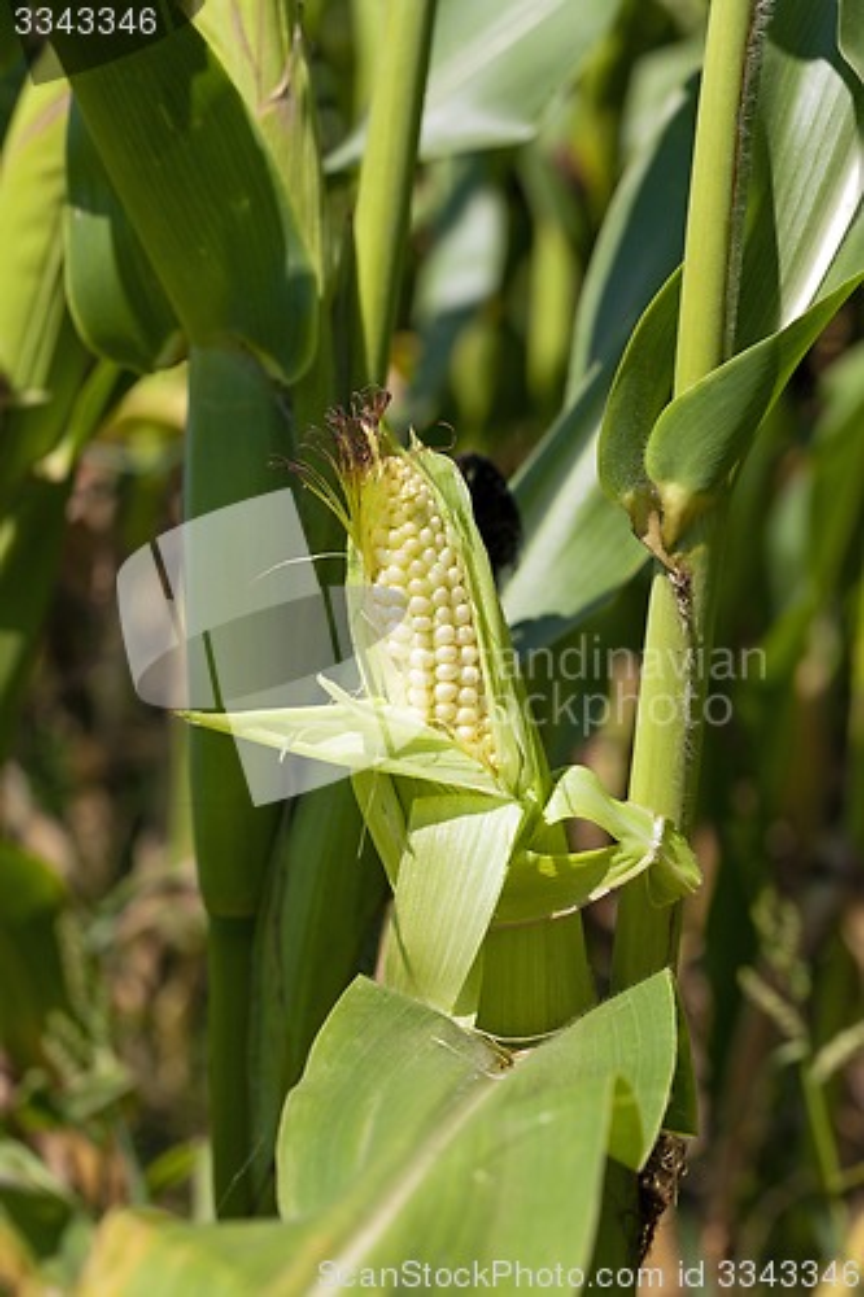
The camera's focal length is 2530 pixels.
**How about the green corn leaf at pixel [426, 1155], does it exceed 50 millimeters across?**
yes

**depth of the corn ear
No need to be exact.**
Depth: 836 millimeters.

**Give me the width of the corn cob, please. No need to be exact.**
About 43 millimeters across.

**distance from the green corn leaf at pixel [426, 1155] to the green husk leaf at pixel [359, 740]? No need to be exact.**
roughly 162 millimeters

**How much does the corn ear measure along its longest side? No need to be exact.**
216 millimeters end to end.

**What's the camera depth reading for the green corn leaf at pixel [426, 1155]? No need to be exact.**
The camera is 733 millimeters from the green corn leaf at pixel [426, 1155].

